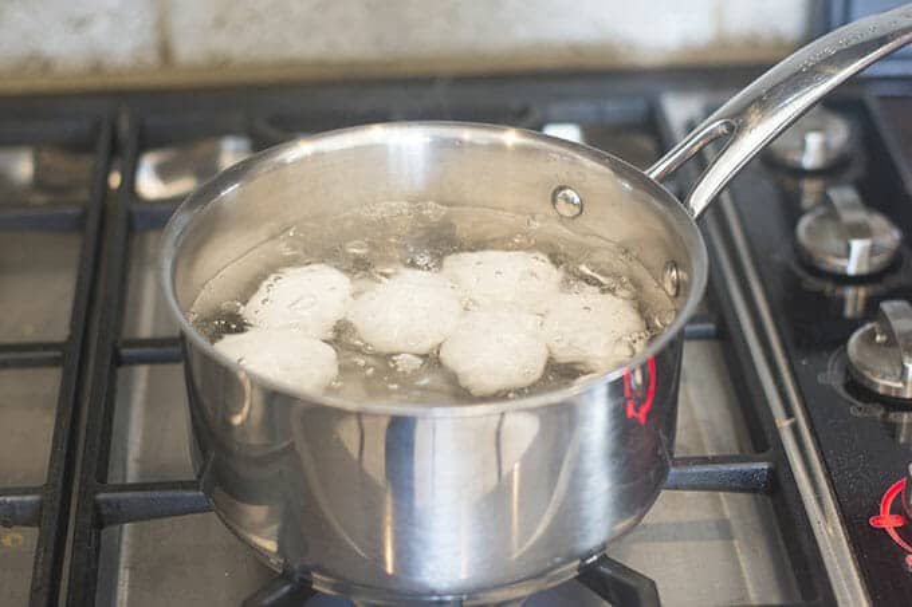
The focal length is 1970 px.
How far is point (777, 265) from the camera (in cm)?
83.7
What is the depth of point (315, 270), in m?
0.751
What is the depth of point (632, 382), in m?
0.630
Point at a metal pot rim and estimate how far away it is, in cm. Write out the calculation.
Location: (428, 129)
Edge pixels: (162, 237), (706, 278)
Size in the image = √((706 − 162)² + (278 − 237)²) = 546 px
True size ≈ 19.5 cm
Distance = focal length × true size ÷ size in the image = 1970 × 19.5 ÷ 546 = 70.4 cm
